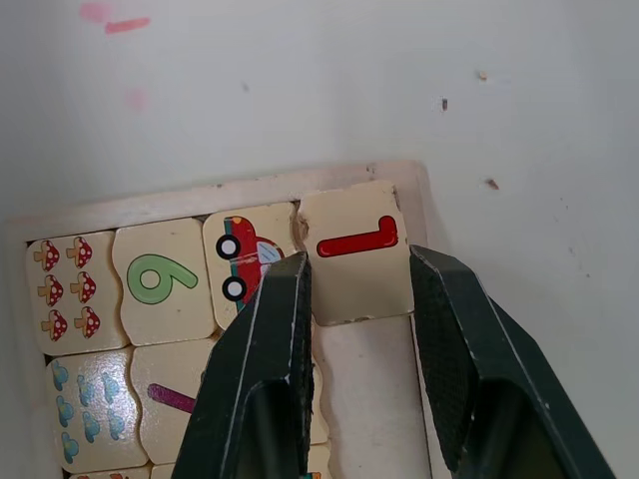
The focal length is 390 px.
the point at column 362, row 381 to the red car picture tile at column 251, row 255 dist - 4.9 centimetres
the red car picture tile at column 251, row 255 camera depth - 11.3 centimetres
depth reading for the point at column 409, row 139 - 11.3 centimetres
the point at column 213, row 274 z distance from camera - 11.4 centimetres
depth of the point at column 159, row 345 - 11.6 centimetres
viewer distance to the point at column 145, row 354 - 11.6 centimetres
